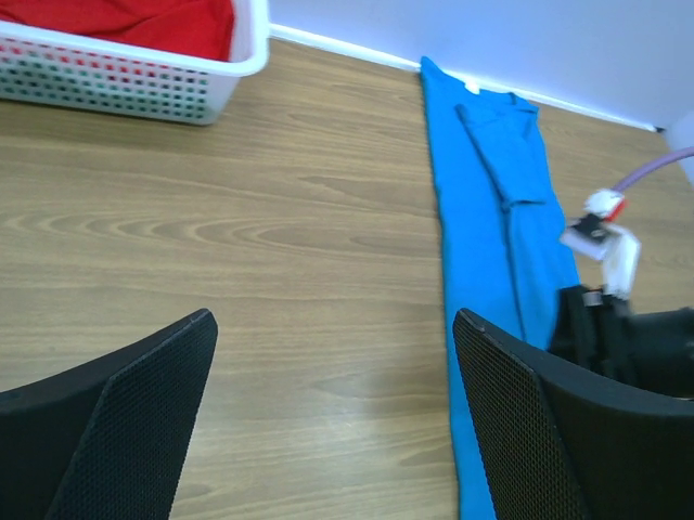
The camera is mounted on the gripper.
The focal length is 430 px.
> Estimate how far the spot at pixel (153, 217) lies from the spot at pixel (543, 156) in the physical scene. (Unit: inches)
It comes to 21.0 in.
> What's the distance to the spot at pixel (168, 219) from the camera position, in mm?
Estimated at 383 mm.
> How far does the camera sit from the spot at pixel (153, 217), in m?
The spot at pixel (153, 217) sits about 0.379 m away.
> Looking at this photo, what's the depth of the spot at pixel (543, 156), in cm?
Estimated at 62.0 cm.
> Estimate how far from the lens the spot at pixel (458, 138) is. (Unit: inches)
About 22.8 in.
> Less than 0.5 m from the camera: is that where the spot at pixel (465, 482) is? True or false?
True
